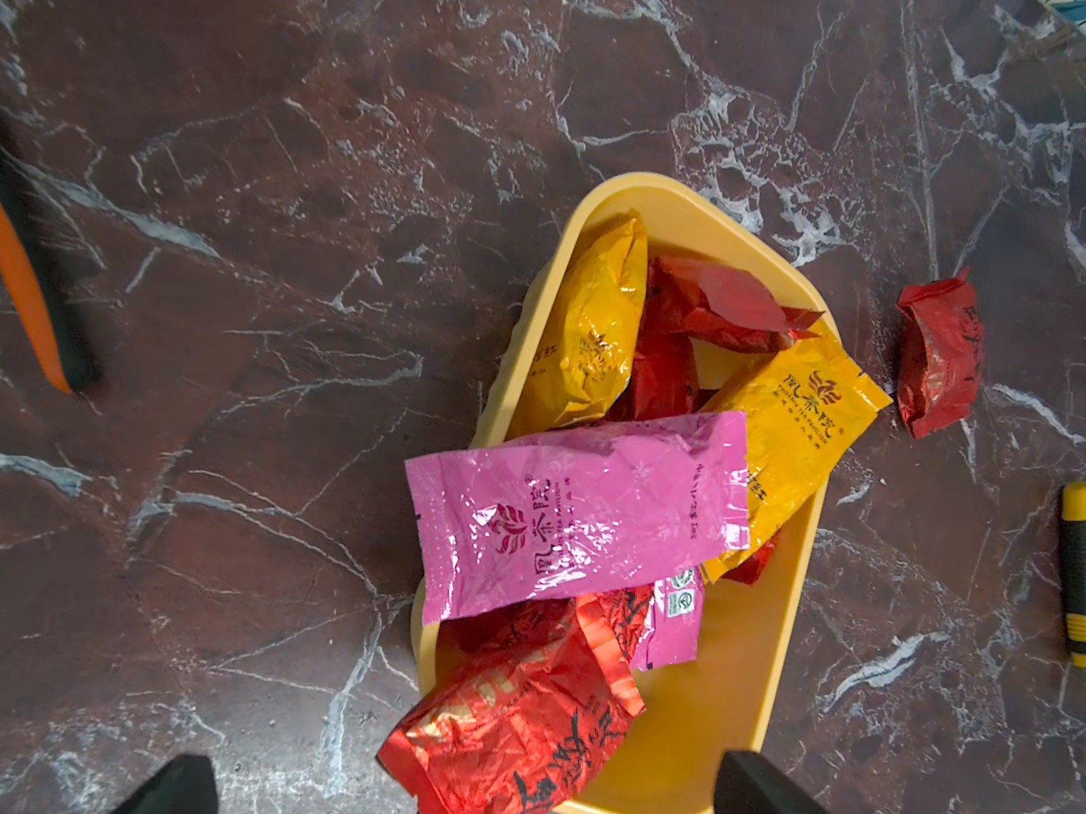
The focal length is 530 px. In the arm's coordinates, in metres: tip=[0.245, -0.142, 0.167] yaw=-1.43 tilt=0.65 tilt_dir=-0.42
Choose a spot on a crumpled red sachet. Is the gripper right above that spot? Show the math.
Crumpled red sachet: at (511, 741)
Going straight down, the gripper lands at: (336, 618)
Gap right in the picture ~ 0.040 m
Gap up in the picture ~ -0.023 m
Picture right, in the arm's axes = (cos(yaw), sin(yaw)) = (cos(-1.43), sin(-1.43)) = (0.140, -0.990)
Picture up, in the arm's axes = (-sin(yaw), cos(yaw)) = (0.990, 0.140)
Move = gap right * picture right + gap up * picture up = 0.040 * (0.140, -0.990) + (-0.023) * (0.990, 0.140) = (-0.017, -0.043) m
Goal = tip + move = (0.245, -0.142) + (-0.017, -0.043) = (0.228, -0.185) m
Length of the move = sqrt((-0.017)**2 + (-0.043)**2) = 0.046 m
Lined up (within 0.02 m)? 0.046 >= 0.02, so no
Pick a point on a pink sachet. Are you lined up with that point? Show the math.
Pink sachet: at (576, 510)
Going straight down, the gripper lands at: (336, 618)
Gap right in the picture ~ 0.063 m
Gap up in the picture ~ 0.045 m
Picture right, in the arm's axes = (cos(yaw), sin(yaw)) = (cos(-1.43), sin(-1.43)) = (0.140, -0.990)
Picture up, in the arm's axes = (-sin(yaw), cos(yaw)) = (0.990, 0.140)
Move = gap right * picture right + gap up * picture up = 0.063 * (0.140, -0.990) + 0.045 * (0.990, 0.140) = (0.053, -0.056) m
Goal = tip + move = (0.245, -0.142) + (0.053, -0.056) = (0.298, -0.198) m
Length of the move = sqrt(0.053**2 + (-0.056)**2) = 0.077 m
Lined up (within 0.02 m)? 0.077 >= 0.02, so no
